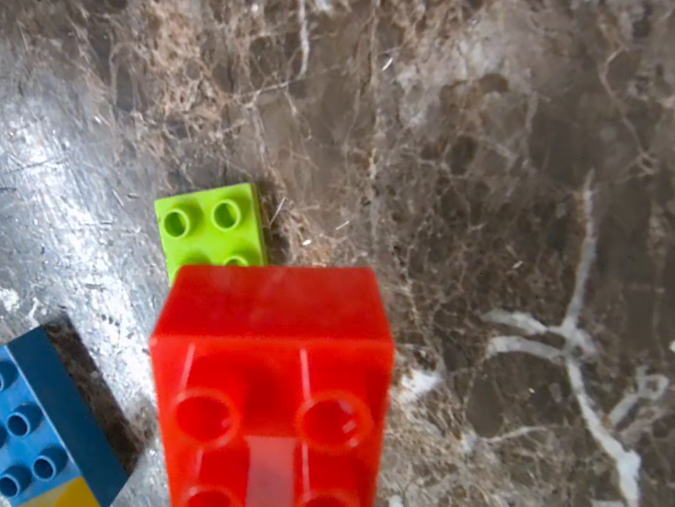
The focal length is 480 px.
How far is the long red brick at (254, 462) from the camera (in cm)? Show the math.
Actual size ~ 3.1 cm
Opposite edges: (166, 460), (379, 465)
Size in pixels = sqrt((379 - 166)**2 + (465 - 460)**2) = 213 px
Distance = focal length * actual size / size in pixels = 480 * 3.1 / 213 = 7.0 cm
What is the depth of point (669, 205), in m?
0.14
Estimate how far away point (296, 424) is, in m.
0.06
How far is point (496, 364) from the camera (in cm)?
15.4
